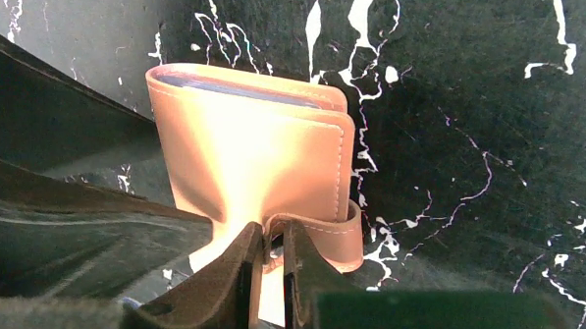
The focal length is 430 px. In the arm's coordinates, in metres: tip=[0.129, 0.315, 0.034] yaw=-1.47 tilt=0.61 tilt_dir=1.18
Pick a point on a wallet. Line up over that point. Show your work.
Wallet: at (254, 129)
Spot straight below the gripper: (273, 229)
Error right in the image ≈ -0.007 m
Error up in the image ≈ 0.036 m
Image right, in the arm's axes = (cos(yaw), sin(yaw)) = (cos(-1.47), sin(-1.47)) = (0.101, -0.995)
Image up, in the arm's axes = (-sin(yaw), cos(yaw)) = (0.995, 0.101)
Move = error right × image right + error up × image up = -0.007 × (0.101, -0.995) + 0.036 × (0.995, 0.101) = (0.035, 0.011) m
Target = tip + move = (0.129, 0.315) + (0.035, 0.011) = (0.164, 0.326) m
Length of the move = √(0.035² + 0.011²) = 0.037 m
Lined up before moving (within 0.02 m)? 0.037 ≥ 0.02, so no
